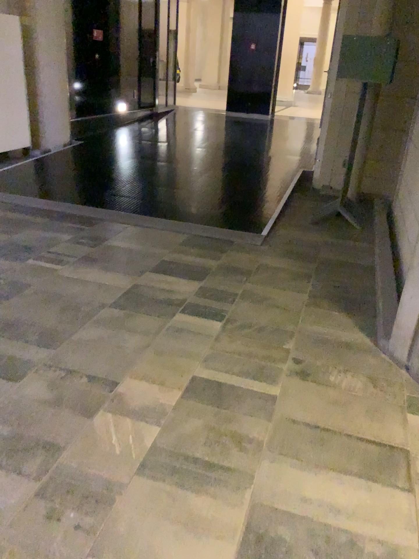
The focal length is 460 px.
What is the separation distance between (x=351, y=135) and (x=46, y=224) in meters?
3.18

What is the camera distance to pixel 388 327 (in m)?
2.87

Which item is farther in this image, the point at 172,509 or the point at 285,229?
the point at 285,229

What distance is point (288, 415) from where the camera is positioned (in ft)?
7.15

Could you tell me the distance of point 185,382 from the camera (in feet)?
7.75

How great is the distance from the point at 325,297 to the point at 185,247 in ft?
4.45

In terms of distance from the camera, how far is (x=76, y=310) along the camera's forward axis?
117 inches

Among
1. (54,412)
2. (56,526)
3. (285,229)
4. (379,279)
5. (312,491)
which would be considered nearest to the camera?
(56,526)

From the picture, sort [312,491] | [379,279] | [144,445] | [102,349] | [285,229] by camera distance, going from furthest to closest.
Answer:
[285,229]
[379,279]
[102,349]
[144,445]
[312,491]

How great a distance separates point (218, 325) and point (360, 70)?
3.13 meters

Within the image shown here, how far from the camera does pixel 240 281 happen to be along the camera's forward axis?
11.6ft

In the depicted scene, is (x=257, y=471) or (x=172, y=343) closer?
(x=257, y=471)

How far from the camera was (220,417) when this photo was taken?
2137 mm

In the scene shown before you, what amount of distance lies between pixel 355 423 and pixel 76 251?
8.68 ft

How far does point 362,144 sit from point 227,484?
3.89m

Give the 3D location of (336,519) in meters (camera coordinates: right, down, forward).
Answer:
(0.46, 0.89, 1.68)

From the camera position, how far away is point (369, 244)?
4.34m

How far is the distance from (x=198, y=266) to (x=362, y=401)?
1.81m

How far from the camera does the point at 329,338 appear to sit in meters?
2.83

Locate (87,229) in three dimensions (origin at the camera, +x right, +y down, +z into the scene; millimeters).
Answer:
(-1151, -418, 4402)

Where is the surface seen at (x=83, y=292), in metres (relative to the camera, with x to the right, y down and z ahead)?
(-0.87, 0.13, 3.20)

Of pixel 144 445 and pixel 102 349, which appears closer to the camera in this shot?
pixel 144 445

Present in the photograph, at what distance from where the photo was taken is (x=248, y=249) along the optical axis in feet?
13.6
